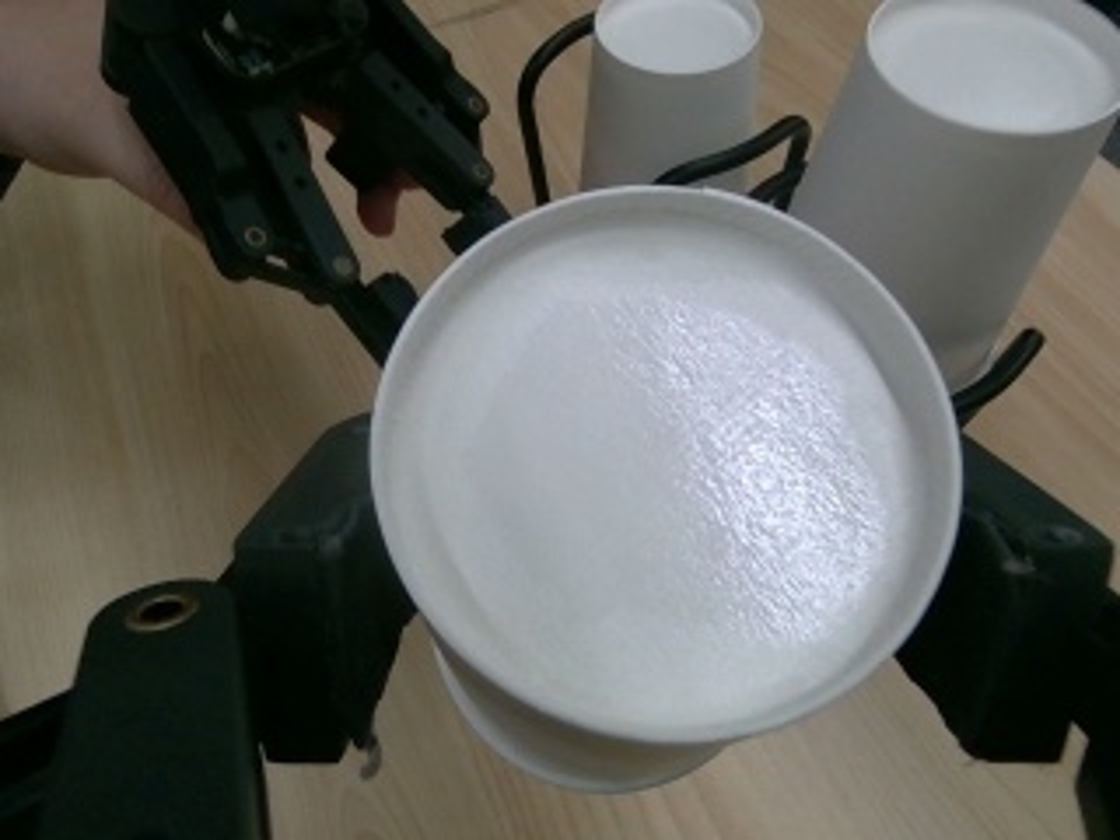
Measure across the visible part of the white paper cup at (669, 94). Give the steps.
Actual size ≈ 5.4 cm
Endpoints: (589, 94), (754, 94)
Size in the image = 754 - 589 = 165 px
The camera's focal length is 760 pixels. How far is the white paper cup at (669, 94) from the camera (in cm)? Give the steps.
Depth = focal length * actual size / size in the image = 760 * 5.4 / 165 = 24.9 cm
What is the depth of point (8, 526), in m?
0.332
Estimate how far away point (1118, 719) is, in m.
0.065
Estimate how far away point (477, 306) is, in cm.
7.9
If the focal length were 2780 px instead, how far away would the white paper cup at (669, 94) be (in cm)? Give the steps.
Depth = focal length * actual size / size in the image = 2780 * 5.4 / 165 = 91.0 cm
